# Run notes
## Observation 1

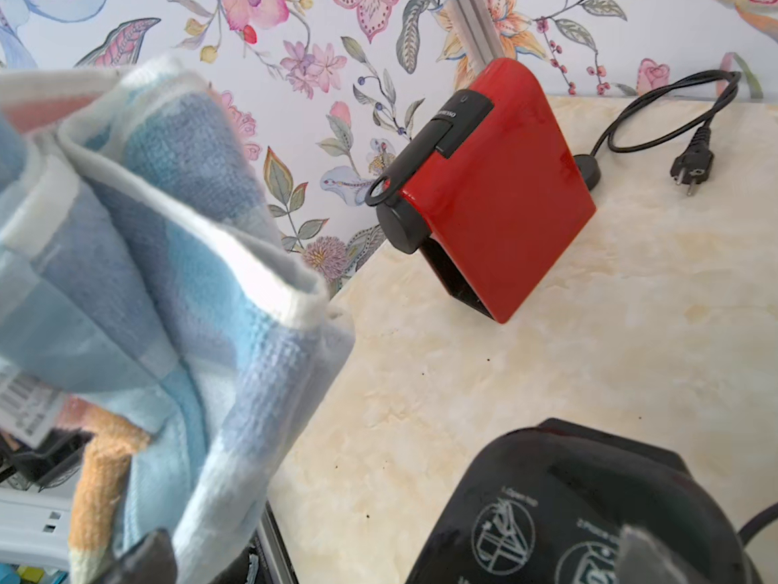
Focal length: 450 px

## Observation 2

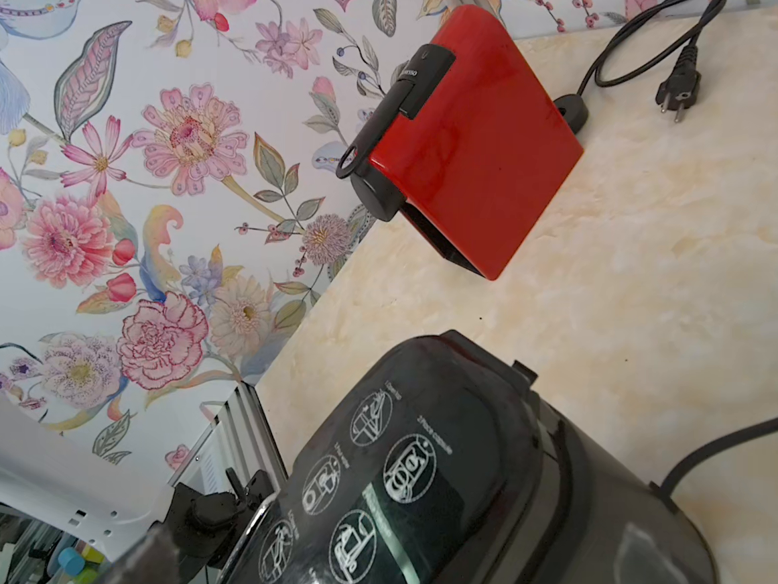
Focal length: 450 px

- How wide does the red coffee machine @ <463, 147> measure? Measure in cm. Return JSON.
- {"answer_cm": 21.3}
